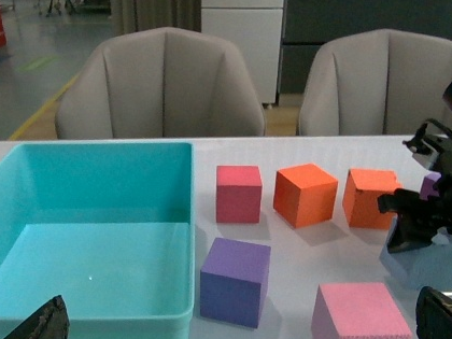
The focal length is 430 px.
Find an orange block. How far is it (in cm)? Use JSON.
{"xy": [305, 189], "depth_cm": 54.0}
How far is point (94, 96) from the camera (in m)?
1.005
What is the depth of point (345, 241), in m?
0.547
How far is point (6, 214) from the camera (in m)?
0.528
